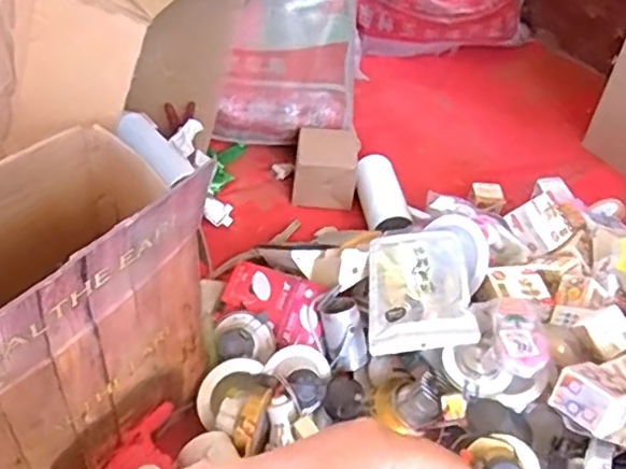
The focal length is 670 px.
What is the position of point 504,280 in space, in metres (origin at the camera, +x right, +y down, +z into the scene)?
(0.283, 0.067, 0.988)

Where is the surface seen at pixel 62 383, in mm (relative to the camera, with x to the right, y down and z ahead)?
(-225, 134, 604)

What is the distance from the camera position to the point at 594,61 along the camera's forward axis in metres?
1.661

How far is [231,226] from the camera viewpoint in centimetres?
117.1

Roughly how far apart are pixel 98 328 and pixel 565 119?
1296 mm

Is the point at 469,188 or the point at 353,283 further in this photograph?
the point at 469,188

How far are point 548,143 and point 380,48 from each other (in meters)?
0.458

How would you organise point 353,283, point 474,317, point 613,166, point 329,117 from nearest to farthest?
point 474,317, point 353,283, point 329,117, point 613,166

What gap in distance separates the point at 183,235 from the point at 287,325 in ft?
1.152

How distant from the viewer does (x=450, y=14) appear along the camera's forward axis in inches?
60.01

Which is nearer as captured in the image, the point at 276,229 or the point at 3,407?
the point at 3,407

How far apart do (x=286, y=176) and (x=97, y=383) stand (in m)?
0.715

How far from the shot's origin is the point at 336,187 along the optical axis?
4.024 ft

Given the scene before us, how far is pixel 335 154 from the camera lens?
1.228 m

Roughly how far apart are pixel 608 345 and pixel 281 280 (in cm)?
45.4

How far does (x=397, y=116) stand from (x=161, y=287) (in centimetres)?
91.4

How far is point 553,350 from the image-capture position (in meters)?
0.853

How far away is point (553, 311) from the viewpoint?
3.116 ft

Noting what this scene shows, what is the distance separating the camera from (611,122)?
140.8cm

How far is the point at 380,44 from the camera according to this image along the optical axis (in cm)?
162.0

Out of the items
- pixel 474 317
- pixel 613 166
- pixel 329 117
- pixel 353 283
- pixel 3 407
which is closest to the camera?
pixel 3 407

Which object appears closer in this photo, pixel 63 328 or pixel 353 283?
pixel 63 328

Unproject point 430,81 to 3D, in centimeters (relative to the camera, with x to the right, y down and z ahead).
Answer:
(28.5, -37.1, 162.5)
